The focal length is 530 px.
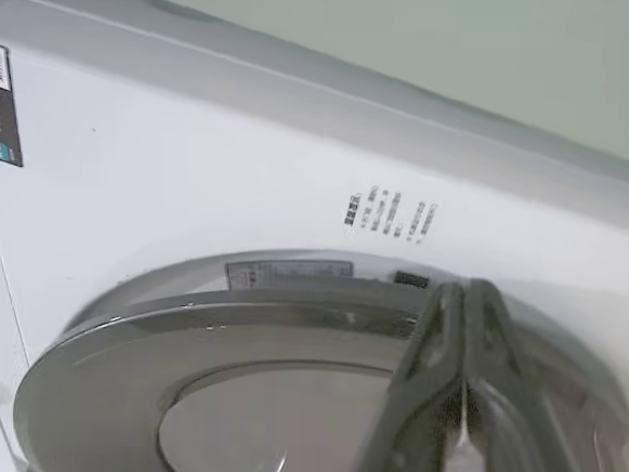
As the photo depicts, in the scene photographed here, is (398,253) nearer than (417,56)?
No

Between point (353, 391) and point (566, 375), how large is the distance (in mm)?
160

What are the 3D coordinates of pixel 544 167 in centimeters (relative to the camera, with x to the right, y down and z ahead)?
(12.7, -4.0, 28.1)

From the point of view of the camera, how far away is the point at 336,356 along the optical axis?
1.157 ft

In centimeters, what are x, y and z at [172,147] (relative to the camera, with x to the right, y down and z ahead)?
(-7.1, -4.6, 30.7)

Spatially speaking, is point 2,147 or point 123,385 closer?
point 2,147

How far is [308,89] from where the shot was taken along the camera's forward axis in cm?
28.8

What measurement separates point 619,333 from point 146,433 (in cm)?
37.2

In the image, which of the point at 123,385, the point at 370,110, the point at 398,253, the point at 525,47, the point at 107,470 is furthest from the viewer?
the point at 107,470

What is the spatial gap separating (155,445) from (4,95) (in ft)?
0.969

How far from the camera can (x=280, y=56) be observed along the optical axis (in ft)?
0.937

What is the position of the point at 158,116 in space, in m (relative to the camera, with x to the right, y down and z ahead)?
(-0.075, -0.060, 0.298)

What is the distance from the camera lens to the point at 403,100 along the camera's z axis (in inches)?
11.21

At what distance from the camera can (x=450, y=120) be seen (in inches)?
11.15

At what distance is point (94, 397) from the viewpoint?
401 millimetres

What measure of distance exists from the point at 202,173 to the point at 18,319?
0.667 ft

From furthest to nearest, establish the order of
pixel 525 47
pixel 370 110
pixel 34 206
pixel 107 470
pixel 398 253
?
pixel 107 470, pixel 34 206, pixel 398 253, pixel 370 110, pixel 525 47

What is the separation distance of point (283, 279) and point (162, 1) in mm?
153

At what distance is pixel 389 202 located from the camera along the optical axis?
29.8 cm

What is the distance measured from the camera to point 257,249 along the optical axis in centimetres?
33.7

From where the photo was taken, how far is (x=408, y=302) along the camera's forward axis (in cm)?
29.9

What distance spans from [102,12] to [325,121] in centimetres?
11.6
